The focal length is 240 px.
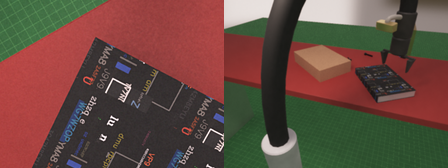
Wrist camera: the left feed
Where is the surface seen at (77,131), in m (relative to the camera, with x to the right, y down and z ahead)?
(-0.031, 0.044, 0.219)

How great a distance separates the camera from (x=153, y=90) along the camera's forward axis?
0.212 m

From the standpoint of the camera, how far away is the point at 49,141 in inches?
8.70

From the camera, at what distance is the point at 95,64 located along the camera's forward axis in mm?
216

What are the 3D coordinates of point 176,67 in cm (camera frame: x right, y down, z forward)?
(6.4, -1.6, 23.7)

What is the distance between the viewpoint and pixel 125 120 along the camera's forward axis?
21.5 centimetres

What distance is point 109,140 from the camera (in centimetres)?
21.6

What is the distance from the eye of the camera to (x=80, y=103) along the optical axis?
218mm

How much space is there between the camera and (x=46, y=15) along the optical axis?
116.0 centimetres

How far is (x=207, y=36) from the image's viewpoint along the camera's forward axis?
0.768 feet

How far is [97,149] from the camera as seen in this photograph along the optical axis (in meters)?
0.217

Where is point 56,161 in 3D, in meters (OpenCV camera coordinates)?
(-0.051, 0.072, 0.221)
